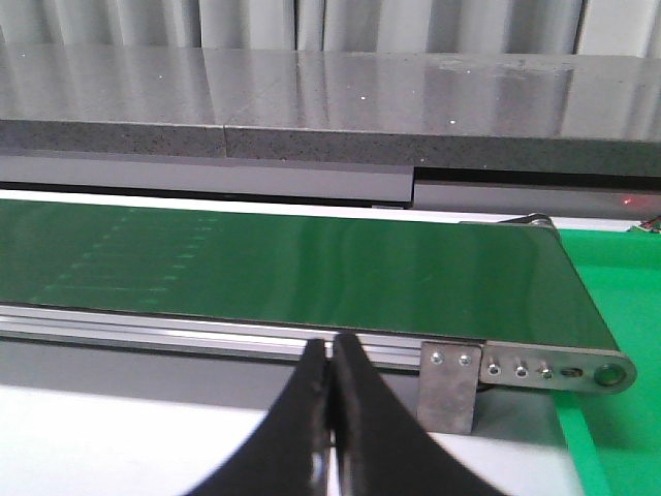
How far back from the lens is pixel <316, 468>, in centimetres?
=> It's roughly 6.7 cm from the lens.
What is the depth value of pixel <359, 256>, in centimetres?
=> Maybe 37.3 cm.
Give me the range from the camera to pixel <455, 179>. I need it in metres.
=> Roughly 0.593 m.
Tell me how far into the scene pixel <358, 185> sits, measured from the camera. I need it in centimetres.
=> The camera is 60.9 cm from pixel <358, 185>.
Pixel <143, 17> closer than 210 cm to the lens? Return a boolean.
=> True
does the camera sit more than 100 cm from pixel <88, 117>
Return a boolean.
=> False
